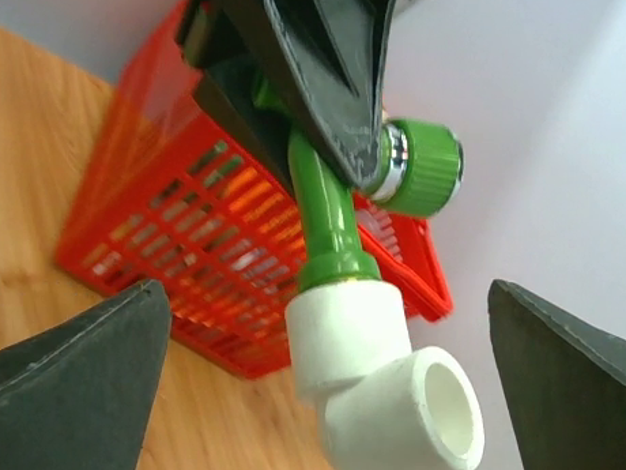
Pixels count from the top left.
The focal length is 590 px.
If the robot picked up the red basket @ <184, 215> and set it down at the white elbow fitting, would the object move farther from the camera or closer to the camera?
closer
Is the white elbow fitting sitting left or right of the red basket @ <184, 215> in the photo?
right
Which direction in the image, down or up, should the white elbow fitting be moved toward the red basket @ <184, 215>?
up
